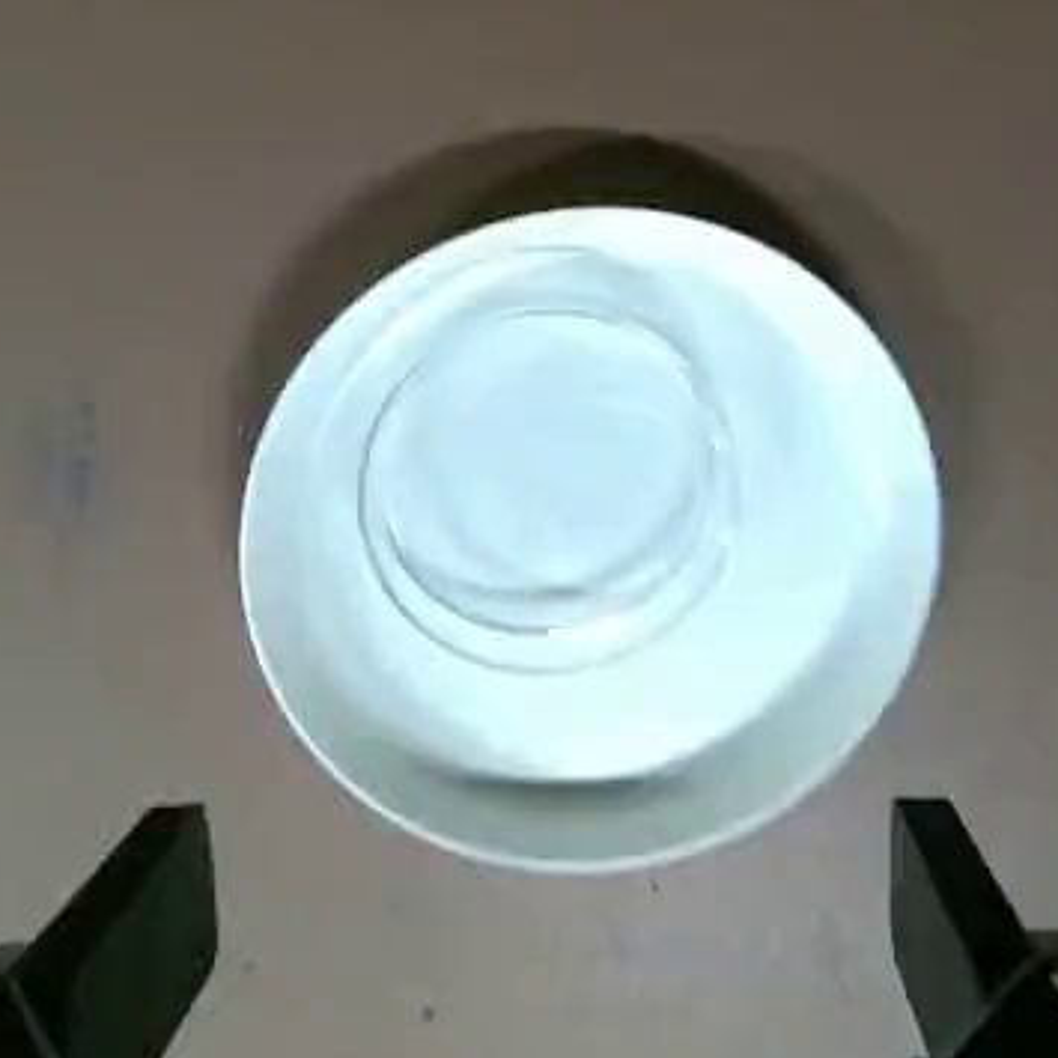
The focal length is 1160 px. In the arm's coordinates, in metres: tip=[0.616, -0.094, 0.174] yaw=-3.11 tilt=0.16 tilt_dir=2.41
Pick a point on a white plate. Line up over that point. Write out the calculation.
White plate: at (591, 508)
Where the gripper would land: (524, 477)
Gap right in the picture ~ 0.018 m
Gap up in the picture ~ -0.010 m
Picture right, in the arm's axes = (cos(yaw), sin(yaw)) = (cos(-3.11), sin(-3.11)) = (-1.000, -0.032)
Picture up, in the arm's axes = (-sin(yaw), cos(yaw)) = (0.032, -1.000)
Move = gap right * picture right + gap up * picture up = 0.018 * (-1.000, -0.032) + (-0.010) * (0.032, -1.000) = (-0.018, 0.009) m
Target = tip + move = (0.616, -0.094) + (-0.018, 0.009) = (0.598, -0.085) m
Distance to move = sqrt((-0.018)**2 + 0.009**2) = 0.02012 m
Lined up to begin with (within 0.02 m)? 0.02012 >= 0.02, so no
